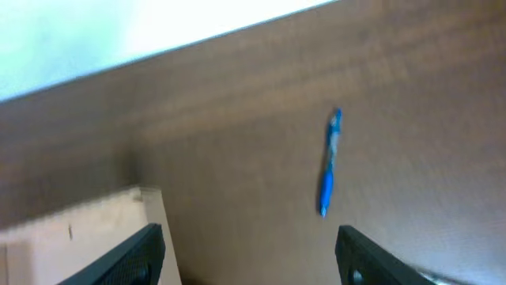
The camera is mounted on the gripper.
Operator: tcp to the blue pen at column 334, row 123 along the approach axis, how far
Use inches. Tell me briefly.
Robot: Approximately 10.1 inches.
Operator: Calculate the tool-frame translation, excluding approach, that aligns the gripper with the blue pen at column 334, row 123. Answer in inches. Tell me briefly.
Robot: Move 4.4 inches to the right and 2.0 inches down.
